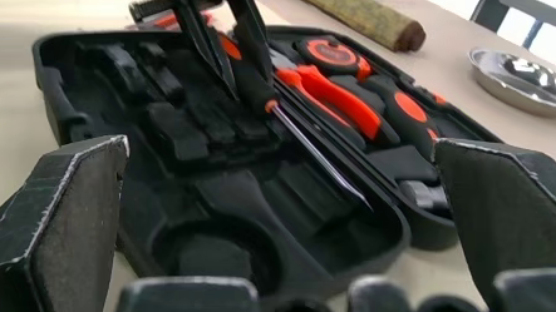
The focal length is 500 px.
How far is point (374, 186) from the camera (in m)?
0.274
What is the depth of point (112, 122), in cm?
29.4
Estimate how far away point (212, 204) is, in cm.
23.6
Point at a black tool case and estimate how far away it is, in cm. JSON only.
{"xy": [227, 197], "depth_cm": 24.3}
